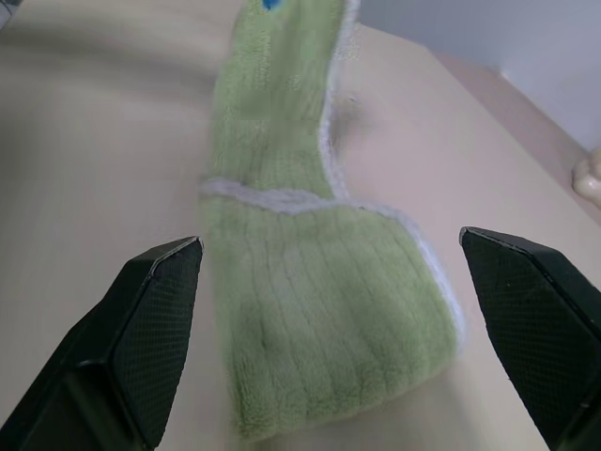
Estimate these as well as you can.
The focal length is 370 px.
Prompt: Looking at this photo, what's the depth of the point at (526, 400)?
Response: around 7.5 cm

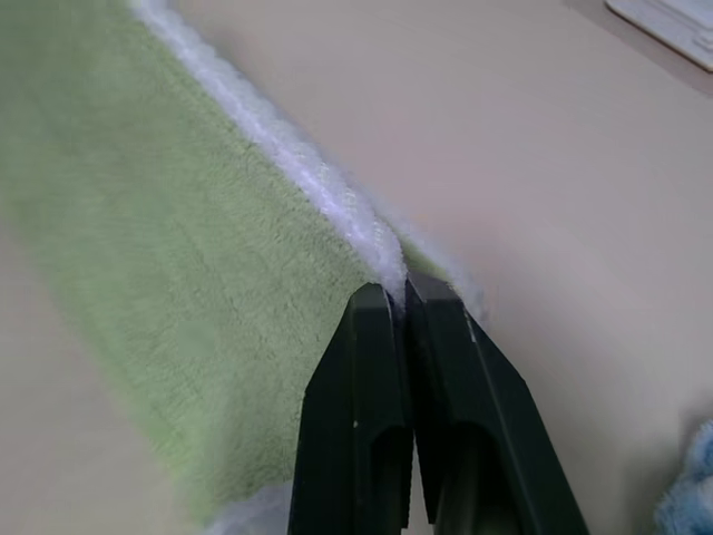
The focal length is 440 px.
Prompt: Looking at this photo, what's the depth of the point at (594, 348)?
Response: around 17.1 cm

